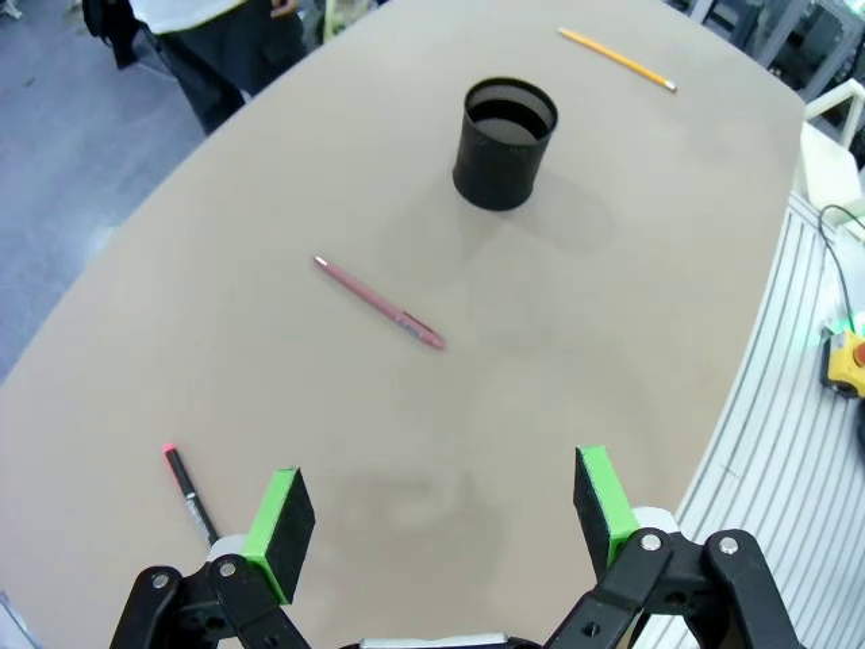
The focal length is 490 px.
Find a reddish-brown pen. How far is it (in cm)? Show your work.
Location: (380, 304)
Endpoints: (314, 257), (444, 347)
Size in pixels = √((444 − 314)² + (347 − 257)²) = 158 px
Physical size ≈ 14.4 cm
Distance from the camera = focal length × physical size / size in pixels = 490 × 14.4 / 158 = 44.7 cm
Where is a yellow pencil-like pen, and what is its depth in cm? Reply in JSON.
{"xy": [618, 57], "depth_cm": 56.1}
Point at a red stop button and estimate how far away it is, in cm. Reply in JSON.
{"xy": [848, 363], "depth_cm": 52.6}
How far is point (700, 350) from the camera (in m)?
0.434
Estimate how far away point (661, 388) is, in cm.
41.9
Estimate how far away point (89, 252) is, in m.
1.444
